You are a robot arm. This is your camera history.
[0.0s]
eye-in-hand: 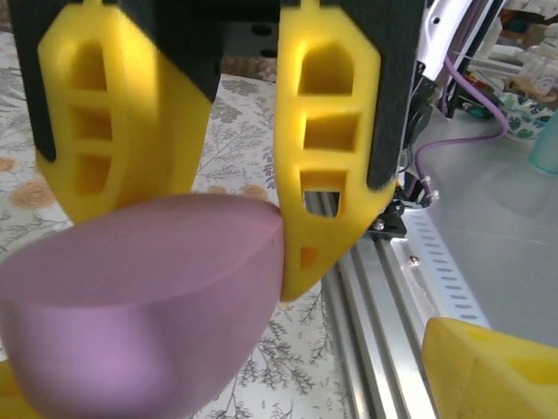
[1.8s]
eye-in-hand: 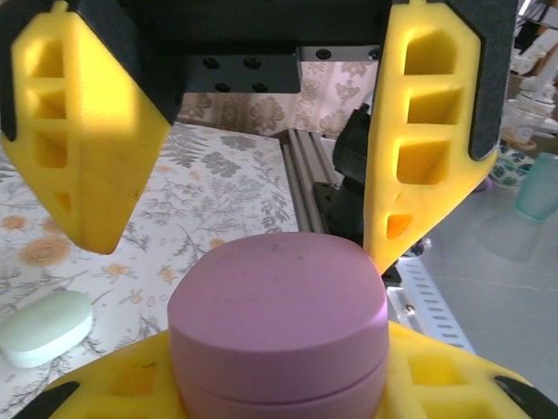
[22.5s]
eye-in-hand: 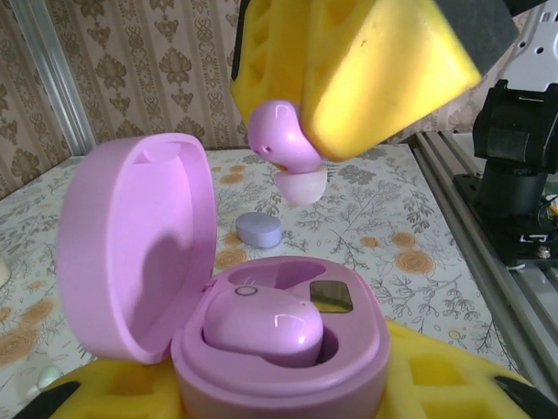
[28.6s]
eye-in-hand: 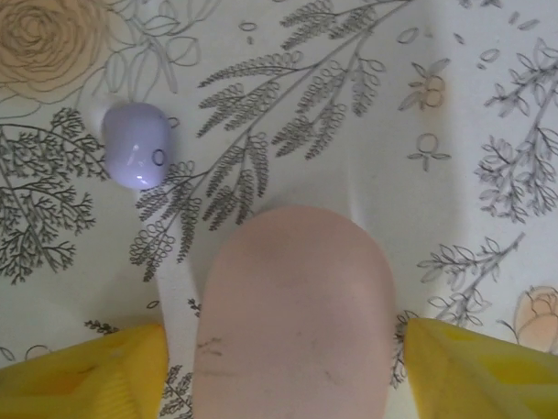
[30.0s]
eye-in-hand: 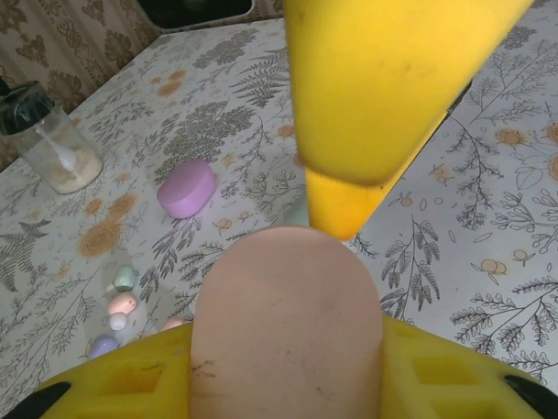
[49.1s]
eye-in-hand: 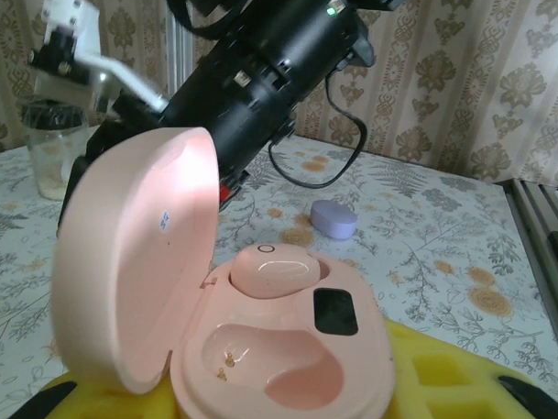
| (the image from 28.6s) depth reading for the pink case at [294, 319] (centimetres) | 7.0 |
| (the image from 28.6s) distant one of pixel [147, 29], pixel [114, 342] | pixel [147, 29] |
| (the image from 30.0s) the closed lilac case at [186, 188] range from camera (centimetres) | 31.6 |
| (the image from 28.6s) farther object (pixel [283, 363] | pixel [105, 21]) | pixel [105, 21] |
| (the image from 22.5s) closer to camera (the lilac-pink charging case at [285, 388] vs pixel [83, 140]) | lilac-pink charging case at [285, 388] |
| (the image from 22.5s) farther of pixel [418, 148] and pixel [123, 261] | pixel [418, 148] |
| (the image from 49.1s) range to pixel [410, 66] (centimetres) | 64.4 |
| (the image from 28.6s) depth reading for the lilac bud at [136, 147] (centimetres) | 8.4 |
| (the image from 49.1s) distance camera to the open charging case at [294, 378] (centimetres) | 6.3 |
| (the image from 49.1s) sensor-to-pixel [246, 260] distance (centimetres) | 8.3 |
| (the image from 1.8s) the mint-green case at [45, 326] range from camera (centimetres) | 24.4 |
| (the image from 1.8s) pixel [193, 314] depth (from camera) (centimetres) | 5.8 |
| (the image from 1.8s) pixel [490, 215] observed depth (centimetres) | 59.3 |
